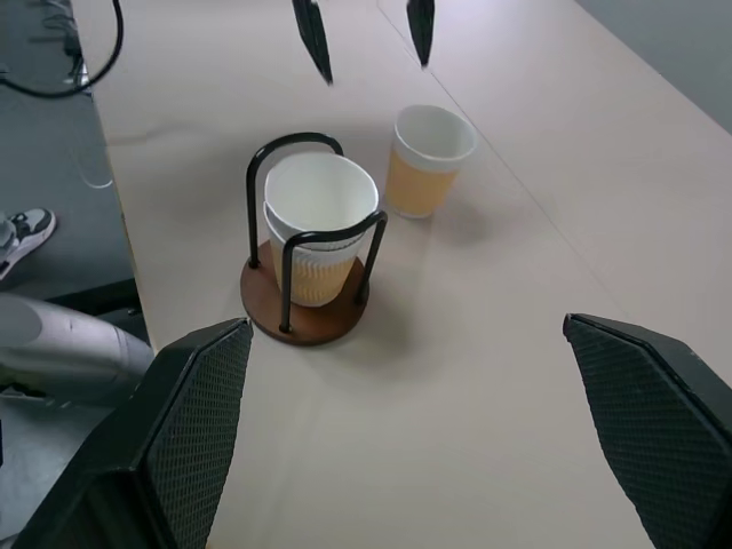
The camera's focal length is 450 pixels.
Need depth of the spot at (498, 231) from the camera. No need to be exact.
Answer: It's roughly 46cm from the lens.
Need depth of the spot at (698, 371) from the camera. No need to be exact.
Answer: It's roughly 7cm from the lens.
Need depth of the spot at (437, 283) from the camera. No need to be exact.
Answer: It's roughly 41cm from the lens.
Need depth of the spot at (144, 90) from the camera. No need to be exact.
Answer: It's roughly 47cm from the lens.
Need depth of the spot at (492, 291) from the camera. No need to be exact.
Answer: It's roughly 42cm from the lens.
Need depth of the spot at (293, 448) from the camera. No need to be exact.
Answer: It's roughly 31cm from the lens.
